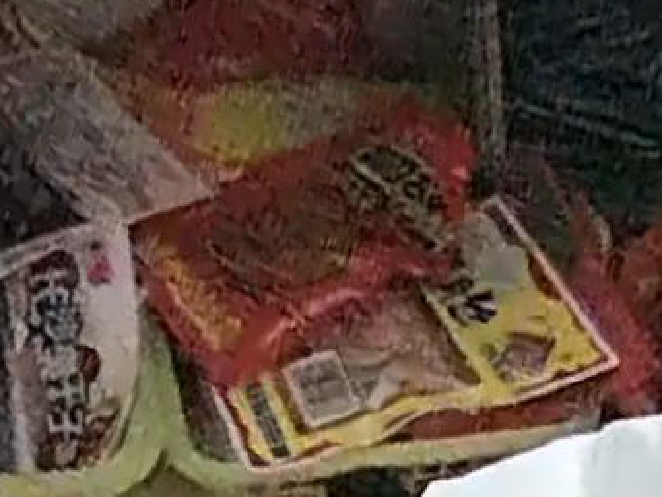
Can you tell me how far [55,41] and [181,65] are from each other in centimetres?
6.1

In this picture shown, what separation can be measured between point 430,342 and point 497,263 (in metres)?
0.05

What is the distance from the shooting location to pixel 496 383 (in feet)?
1.70

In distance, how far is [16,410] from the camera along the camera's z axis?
50.9cm

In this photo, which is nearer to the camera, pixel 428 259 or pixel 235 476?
pixel 235 476

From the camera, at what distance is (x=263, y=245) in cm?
55.5

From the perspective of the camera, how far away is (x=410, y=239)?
22.12 inches

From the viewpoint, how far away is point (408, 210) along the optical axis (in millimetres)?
573

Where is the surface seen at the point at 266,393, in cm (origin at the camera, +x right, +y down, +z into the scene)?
(-2.5, 5.7, 51.3)

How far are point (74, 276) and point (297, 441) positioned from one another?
114 mm

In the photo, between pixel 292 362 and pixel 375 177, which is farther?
pixel 375 177

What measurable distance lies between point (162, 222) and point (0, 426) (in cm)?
11.3

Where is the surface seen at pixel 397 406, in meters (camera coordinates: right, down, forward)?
(0.025, 0.061, 0.507)

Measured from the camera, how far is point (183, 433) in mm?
500

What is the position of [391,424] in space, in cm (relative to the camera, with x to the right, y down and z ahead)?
(2.3, 6.7, 50.3)

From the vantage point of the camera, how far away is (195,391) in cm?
51.7

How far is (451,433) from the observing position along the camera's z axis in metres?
0.51

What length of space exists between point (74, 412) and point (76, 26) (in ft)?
0.67

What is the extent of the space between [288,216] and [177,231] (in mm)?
48

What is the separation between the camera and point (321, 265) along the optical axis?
553mm
